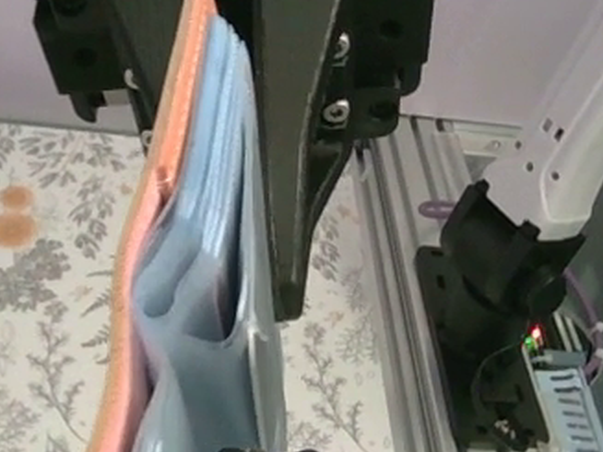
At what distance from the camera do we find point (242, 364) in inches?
4.06

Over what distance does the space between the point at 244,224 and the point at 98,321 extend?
0.53 meters

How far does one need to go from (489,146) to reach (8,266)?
518mm

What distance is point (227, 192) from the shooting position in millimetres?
111

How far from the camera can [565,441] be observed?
60.4cm

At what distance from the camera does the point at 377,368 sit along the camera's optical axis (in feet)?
2.06

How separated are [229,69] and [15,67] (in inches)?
29.61

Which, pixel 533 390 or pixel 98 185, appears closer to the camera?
pixel 533 390

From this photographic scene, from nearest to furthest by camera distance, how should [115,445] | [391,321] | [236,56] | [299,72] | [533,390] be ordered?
[115,445]
[236,56]
[299,72]
[533,390]
[391,321]

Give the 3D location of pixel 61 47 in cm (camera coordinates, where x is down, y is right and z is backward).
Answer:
(-4.5, -6.1, -19.8)

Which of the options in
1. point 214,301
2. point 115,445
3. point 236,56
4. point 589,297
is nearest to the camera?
point 115,445

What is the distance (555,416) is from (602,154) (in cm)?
21.9

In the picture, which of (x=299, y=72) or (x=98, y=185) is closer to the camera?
(x=299, y=72)

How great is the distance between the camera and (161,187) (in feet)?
0.34

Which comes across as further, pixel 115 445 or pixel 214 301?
pixel 214 301

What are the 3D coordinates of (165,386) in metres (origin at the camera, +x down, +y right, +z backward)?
(0.018, -0.016, -0.090)

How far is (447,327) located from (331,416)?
0.408 feet

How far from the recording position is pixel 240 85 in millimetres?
132

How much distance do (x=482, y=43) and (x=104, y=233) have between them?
438 millimetres

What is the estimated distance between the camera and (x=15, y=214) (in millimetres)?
677

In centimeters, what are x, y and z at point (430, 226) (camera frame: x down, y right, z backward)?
(0.0, 12.0, -76.2)

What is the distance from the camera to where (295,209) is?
160 millimetres

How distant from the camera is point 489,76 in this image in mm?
869
